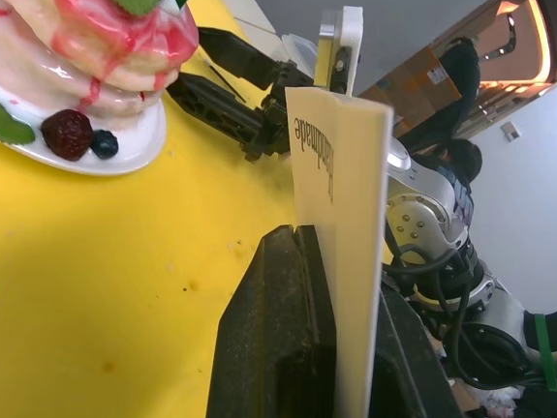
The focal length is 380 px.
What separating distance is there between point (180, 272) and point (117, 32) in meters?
0.11

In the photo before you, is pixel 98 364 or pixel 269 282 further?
pixel 98 364

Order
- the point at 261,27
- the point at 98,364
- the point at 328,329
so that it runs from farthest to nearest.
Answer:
the point at 261,27, the point at 98,364, the point at 328,329

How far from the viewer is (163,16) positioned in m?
0.15

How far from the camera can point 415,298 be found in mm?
316

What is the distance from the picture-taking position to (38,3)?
12.8 cm

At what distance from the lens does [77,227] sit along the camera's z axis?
157mm

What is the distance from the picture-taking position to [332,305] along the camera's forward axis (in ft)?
0.21

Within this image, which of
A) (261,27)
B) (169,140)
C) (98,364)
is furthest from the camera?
(261,27)

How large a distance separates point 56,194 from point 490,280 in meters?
0.33

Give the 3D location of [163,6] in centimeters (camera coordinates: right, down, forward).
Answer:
(-4.7, -8.3, 15.3)

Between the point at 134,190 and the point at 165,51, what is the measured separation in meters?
0.07

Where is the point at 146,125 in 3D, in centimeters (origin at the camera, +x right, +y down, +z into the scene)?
(-7.0, -4.4, 20.2)

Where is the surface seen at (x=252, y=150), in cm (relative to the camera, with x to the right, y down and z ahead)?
(-1.9, -4.1, 26.9)

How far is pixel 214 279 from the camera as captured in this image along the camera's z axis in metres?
0.20

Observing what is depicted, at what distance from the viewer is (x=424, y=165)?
11.80 inches

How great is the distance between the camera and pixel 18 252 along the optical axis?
5.29 inches

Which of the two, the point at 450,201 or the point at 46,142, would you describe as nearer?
the point at 46,142

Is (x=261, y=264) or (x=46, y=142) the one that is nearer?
(x=261, y=264)

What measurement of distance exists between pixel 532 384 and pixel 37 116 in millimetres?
389

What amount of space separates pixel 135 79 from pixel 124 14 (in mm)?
26

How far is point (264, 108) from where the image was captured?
26.4 cm

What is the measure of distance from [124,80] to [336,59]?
13.0 cm
